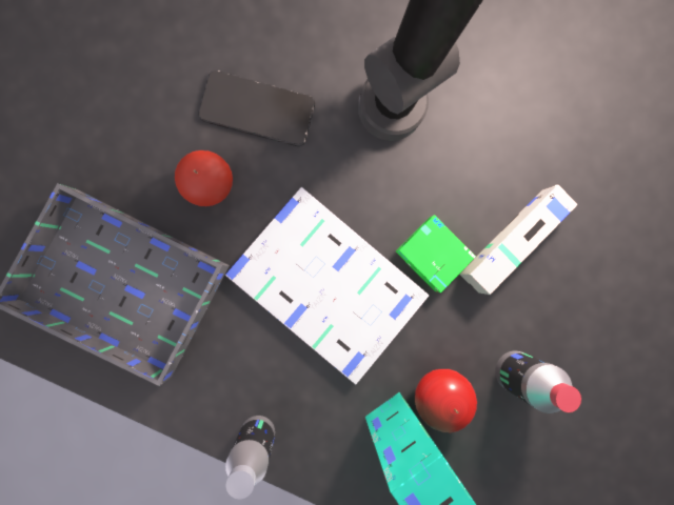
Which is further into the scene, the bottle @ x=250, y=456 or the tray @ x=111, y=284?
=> The tray.
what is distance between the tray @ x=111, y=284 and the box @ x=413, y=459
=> 454 millimeters.
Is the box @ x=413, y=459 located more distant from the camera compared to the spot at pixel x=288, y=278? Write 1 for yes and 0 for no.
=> 0
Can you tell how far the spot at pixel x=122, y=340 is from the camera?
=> 559 millimeters.
